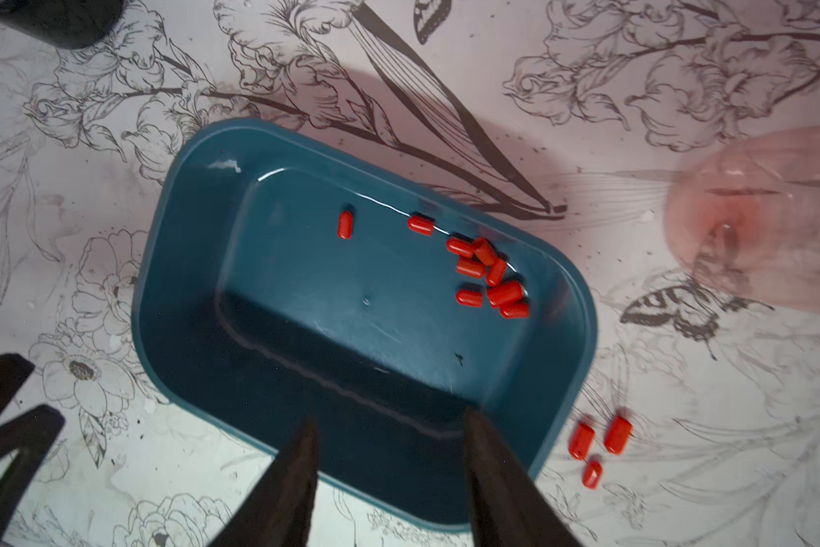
How far left or right of the fingertips is the glossy teal storage box at 291,323?
a: left 78 millimeters
b: right 78 millimeters
a
In the picture from the camera on the wrist, what's the up/down difference between the pink bottle at 768,212 and the gripper's direction line? In millimetres, please. A rough figure will do.
Up 12 millimeters.
How far should I advance the hand so its fingertips are level with the glossy teal storage box at 291,323?
a: 715 millimeters
b: 136 millimeters
c: 237 millimeters
d: 411 millimeters
b
How far do I shift left or right to line up with the pink bottle at 768,212?
a: left 238 millimeters
b: right 238 millimeters
b
How much more must the gripper move forward for its fingers to be level with the pink bottle at 768,212?
a: 80 millimeters
b: 136 millimeters
b
